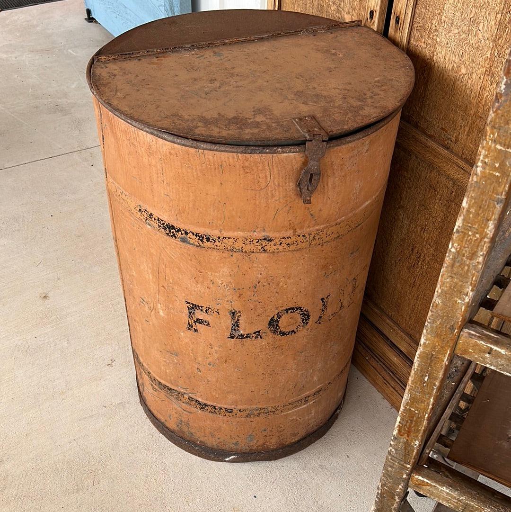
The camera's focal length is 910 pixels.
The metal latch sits 1.3 meters from the camera.
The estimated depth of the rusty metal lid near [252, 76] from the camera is 1.4 meters.
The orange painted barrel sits 1.4 meters from the camera.
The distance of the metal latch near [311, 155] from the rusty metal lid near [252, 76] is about 0.2 meters.
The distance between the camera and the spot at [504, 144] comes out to 1.0 meters.
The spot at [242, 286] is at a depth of 1.4 meters.
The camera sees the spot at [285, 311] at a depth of 1.5 meters.
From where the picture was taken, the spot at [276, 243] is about 1.4 meters away.
